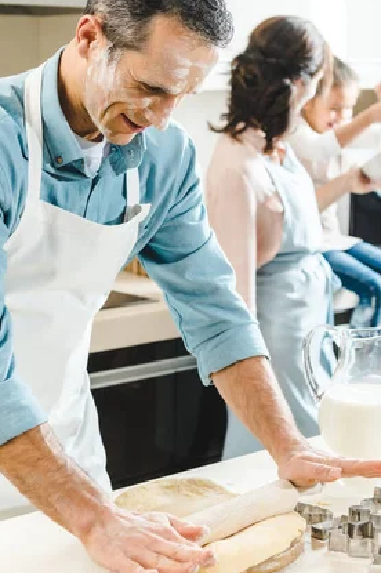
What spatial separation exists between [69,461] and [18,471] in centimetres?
6

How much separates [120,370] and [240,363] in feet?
3.26

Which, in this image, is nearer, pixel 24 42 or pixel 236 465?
pixel 236 465

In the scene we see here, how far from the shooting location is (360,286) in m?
2.82

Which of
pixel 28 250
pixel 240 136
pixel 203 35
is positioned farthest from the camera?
pixel 240 136

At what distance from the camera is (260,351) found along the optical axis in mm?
1562

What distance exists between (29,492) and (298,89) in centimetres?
142

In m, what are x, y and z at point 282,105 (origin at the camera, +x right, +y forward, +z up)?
(0.20, 2.35, 0.39)

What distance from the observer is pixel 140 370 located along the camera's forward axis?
254 cm

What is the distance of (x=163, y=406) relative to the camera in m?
2.62

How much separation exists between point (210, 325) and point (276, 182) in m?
0.89

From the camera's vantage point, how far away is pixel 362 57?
3.16 meters

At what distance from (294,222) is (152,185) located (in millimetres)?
937

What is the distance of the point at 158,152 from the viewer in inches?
60.0

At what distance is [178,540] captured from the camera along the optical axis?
3.71 ft

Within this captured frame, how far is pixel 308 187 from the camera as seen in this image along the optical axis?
253cm

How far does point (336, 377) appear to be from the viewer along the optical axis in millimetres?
1513

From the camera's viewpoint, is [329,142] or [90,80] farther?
[329,142]

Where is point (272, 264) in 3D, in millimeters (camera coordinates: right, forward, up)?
(187, 2473, 50)

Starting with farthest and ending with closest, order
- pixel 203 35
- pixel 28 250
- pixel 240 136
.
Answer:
pixel 240 136 > pixel 28 250 > pixel 203 35

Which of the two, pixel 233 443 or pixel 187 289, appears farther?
pixel 233 443

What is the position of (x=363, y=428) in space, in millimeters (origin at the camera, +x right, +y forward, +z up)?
(237, 1491, -195)

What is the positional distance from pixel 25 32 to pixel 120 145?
1557mm
